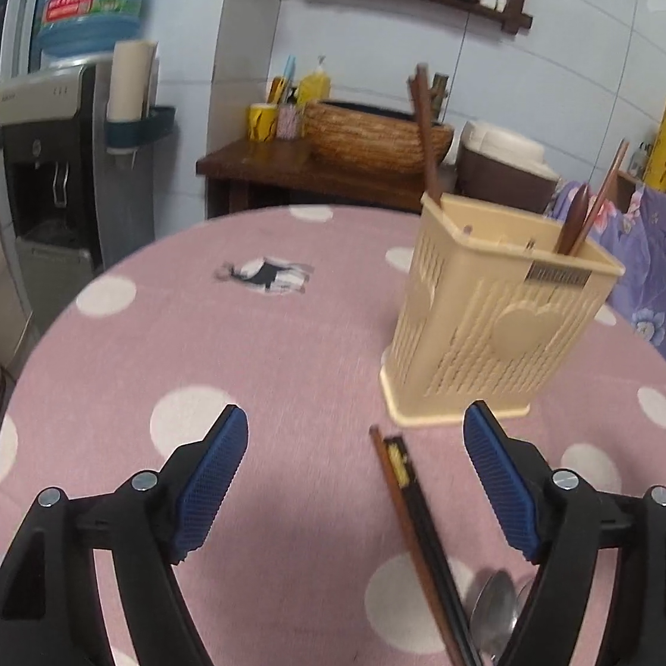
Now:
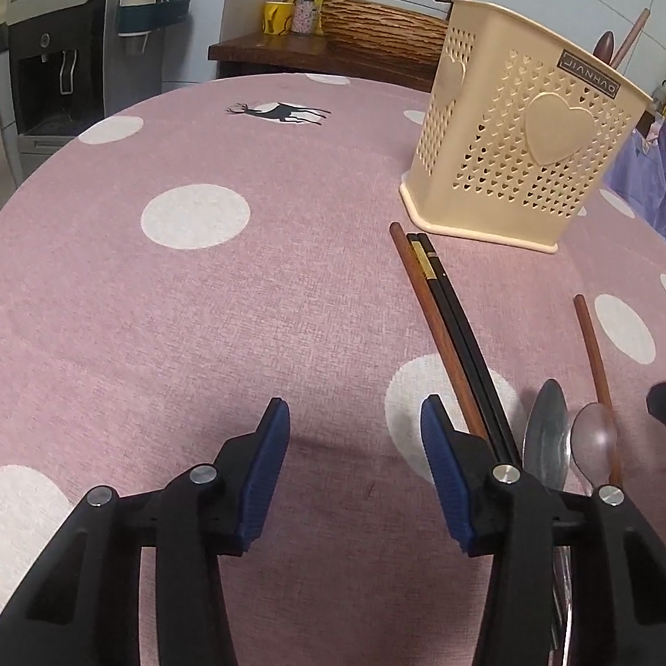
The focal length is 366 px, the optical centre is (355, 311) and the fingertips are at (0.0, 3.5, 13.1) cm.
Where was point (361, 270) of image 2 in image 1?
[344, 482]
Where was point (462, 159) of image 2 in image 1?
[435, 366]
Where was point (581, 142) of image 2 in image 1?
[548, 334]
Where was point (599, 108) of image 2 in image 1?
[566, 301]
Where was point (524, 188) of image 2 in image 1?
[494, 376]
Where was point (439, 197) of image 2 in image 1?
[413, 399]
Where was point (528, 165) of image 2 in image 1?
[498, 360]
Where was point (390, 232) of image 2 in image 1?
[370, 435]
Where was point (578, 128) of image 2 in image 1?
[546, 326]
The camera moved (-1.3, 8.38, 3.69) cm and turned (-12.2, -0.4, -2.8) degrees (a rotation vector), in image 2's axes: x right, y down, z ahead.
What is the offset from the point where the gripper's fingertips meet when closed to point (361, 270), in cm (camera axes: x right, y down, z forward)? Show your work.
Same point in image 1: (344, 482)
Lens distortion: too large to triangulate
Depth ≈ 20.0 cm
Right of the camera = (x - centre x) * depth / focal length = (361 - 355) * 20.0 / 366 = 0.3 cm
Down from the camera = (y - centre y) * depth / focal length = (270 - 311) * 20.0 / 366 = -2.2 cm
Offset = (right, down, depth) - fingertips = (0.3, -2.2, 20.0) - (0.0, 3.5, 13.1) = (0.3, -5.7, 6.9) cm
Would closing now pinch that exact spot? no
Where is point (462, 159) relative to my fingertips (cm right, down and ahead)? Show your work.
Same point in image 1: (435, 366)
Lens distortion: too large to triangulate
Depth ≈ 20.0 cm
Right of the camera ≈ 6.4 cm
Down from the camera ≈ -9.2 cm
Offset = (right, down, depth) - fingertips = (6.4, -9.2, 20.0) - (0.0, 3.5, 13.1) = (6.4, -12.7, 6.9) cm
Would closing now pinch that exact spot? no
